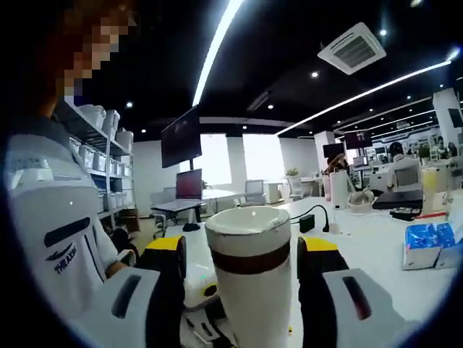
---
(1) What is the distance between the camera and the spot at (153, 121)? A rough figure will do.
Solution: 375 cm.
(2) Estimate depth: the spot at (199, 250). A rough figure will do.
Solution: Depth: 50 cm.
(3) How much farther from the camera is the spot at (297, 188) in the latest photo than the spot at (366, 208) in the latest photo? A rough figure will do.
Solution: 298 cm.
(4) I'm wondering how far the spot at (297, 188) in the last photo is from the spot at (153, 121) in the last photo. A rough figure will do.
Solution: Close to 432 cm.
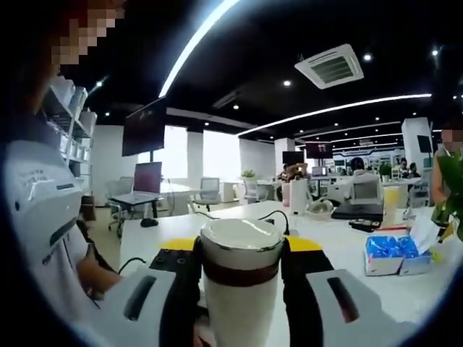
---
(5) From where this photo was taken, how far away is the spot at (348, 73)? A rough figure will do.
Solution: The depth is 170 cm.
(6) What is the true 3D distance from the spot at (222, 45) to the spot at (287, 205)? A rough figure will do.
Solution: About 243 cm apart.
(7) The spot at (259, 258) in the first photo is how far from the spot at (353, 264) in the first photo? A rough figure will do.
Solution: Approximately 36 cm.
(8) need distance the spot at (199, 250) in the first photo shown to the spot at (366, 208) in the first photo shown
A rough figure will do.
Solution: ~78 cm
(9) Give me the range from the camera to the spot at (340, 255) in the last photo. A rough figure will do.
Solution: Looks like 34 cm.
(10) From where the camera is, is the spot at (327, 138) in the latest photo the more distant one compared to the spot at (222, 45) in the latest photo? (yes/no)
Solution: Yes.
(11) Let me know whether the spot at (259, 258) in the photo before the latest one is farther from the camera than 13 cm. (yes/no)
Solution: No.
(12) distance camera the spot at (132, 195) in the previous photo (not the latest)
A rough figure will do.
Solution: 298 cm from the camera.
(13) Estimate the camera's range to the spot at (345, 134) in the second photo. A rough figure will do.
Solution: Looks like 525 cm.
